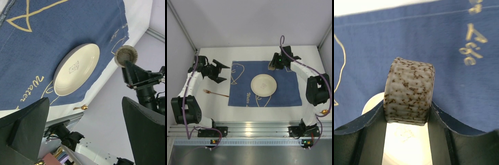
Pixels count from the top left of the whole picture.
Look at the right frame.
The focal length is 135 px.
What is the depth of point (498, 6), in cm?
17.4
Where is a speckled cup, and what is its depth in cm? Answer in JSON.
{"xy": [409, 90], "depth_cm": 11.2}
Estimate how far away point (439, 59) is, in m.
0.22
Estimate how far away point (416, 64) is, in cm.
12.5
